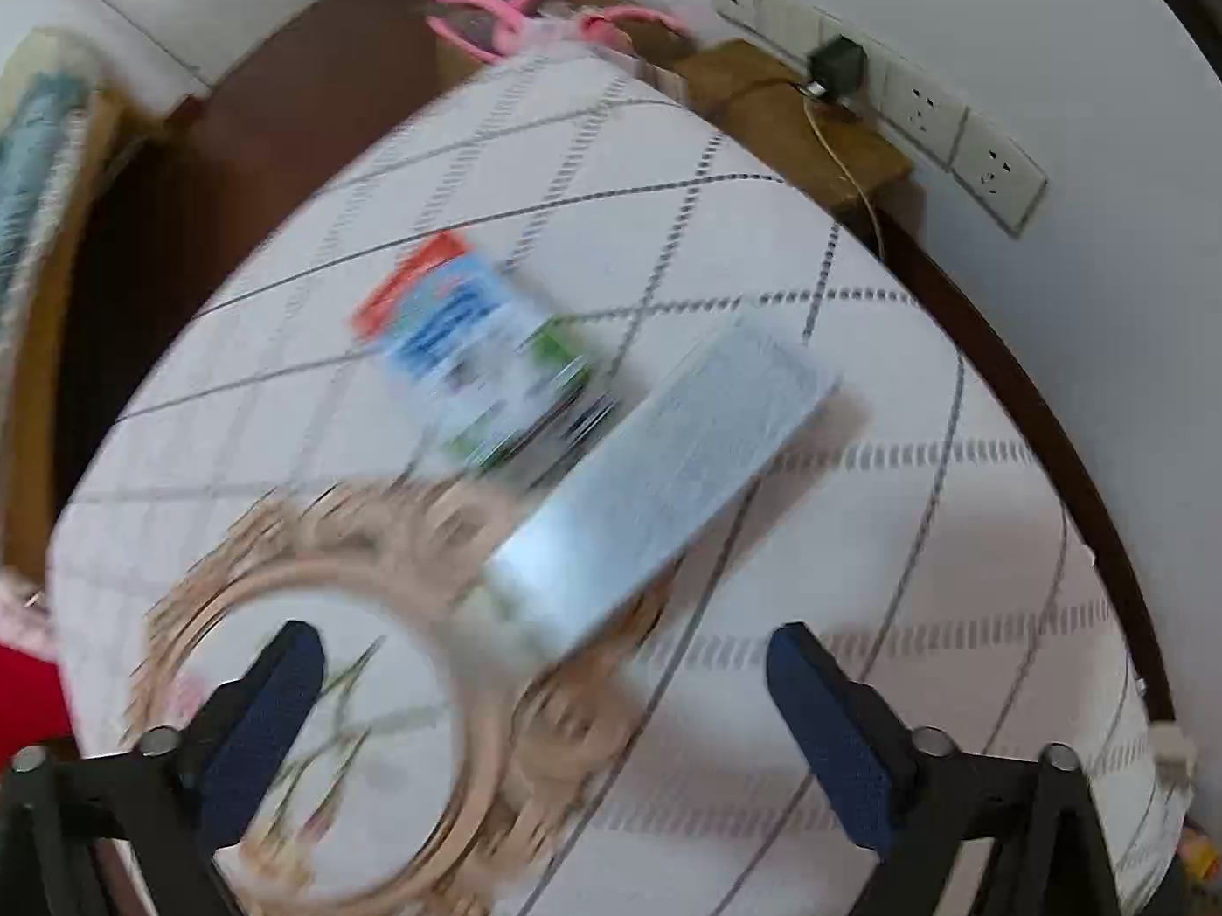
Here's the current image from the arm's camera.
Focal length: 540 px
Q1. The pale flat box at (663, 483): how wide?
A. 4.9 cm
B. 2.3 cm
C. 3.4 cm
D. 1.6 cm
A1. C. 3.4 cm

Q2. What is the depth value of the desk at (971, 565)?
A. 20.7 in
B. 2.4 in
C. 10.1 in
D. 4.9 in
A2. D. 4.9 in

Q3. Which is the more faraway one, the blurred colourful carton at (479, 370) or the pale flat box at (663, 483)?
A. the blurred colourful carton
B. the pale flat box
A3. A. the blurred colourful carton

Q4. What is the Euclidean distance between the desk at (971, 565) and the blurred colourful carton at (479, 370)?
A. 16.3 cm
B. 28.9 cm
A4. A. 16.3 cm

